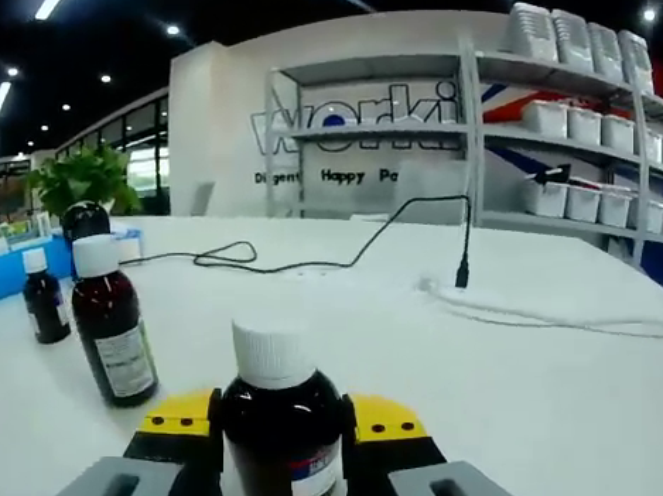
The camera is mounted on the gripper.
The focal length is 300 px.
nearest to cam (the white cap seen at (272, 358)|the small bottle seen at (43, 294)): The white cap.
width across the white cap seen at (272, 358): 0.02 meters.
measured distance the small bottle seen at (43, 294) to the white cap seen at (272, 358): 0.29 meters.
